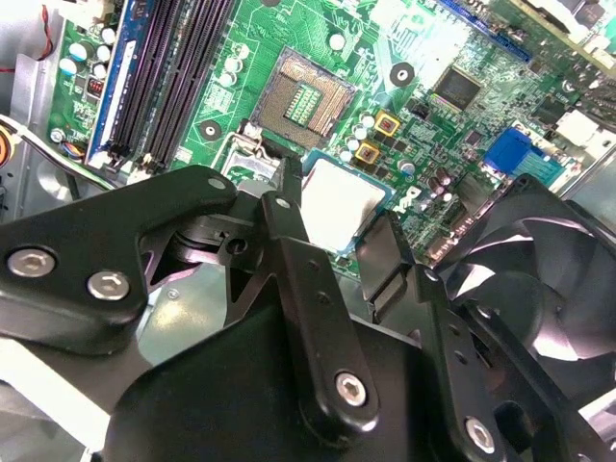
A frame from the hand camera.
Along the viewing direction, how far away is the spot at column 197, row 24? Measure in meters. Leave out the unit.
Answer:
0.177
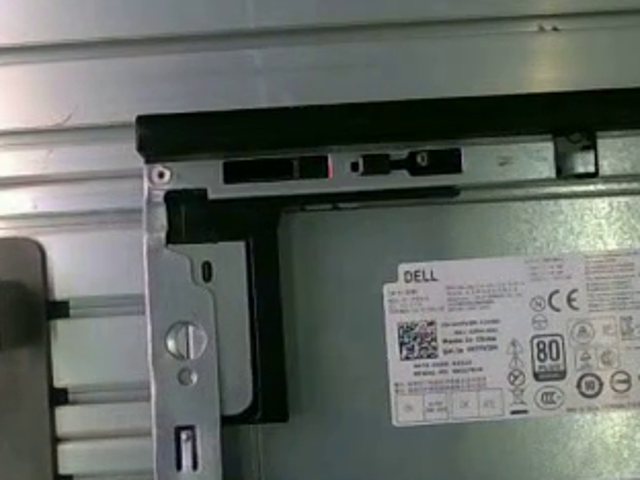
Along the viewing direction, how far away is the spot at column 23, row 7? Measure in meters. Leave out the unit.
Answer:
0.367
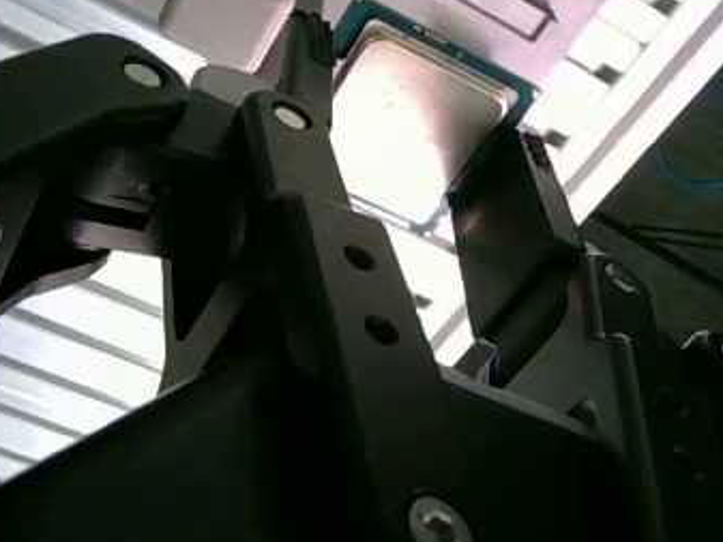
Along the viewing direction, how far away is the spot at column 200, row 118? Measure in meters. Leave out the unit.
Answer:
0.113
